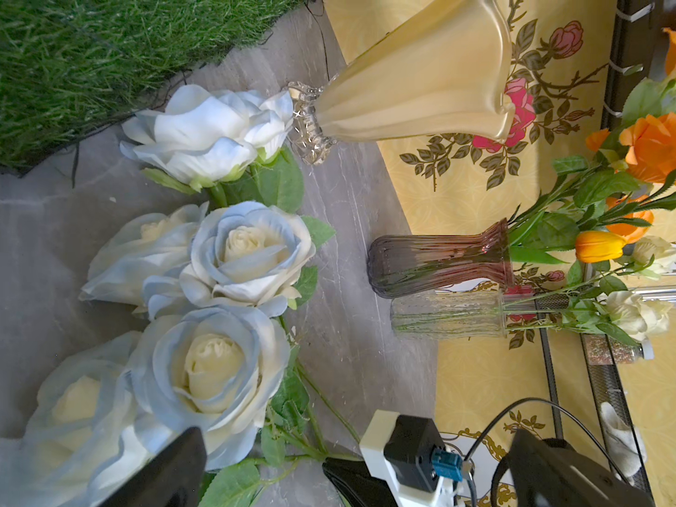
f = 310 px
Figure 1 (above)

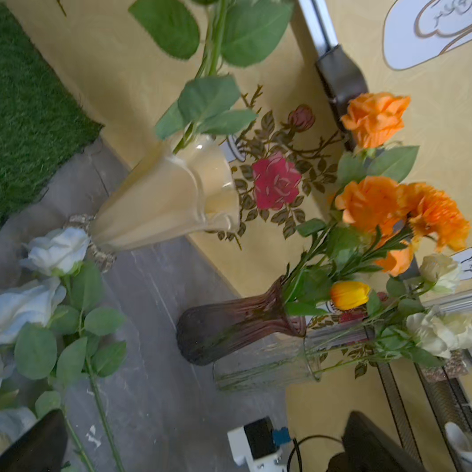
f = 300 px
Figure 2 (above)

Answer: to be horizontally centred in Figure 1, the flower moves left.
